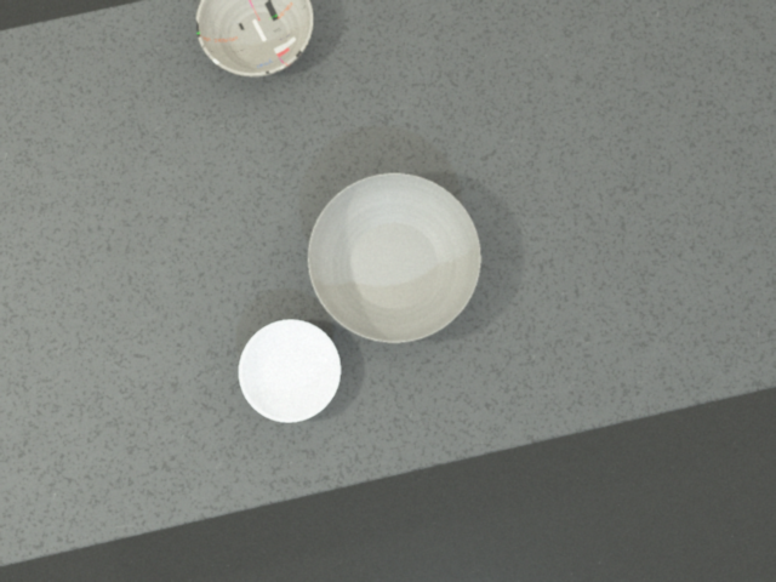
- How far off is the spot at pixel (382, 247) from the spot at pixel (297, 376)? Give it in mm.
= 169
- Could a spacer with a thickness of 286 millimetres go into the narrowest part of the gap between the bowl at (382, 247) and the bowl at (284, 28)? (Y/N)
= N
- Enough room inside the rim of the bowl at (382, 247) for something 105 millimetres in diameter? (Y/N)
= Y
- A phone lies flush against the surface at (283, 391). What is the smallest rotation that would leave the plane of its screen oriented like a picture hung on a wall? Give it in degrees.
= 89
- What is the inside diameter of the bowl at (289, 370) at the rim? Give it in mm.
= 101
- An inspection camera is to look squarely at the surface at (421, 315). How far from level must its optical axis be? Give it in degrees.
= 53
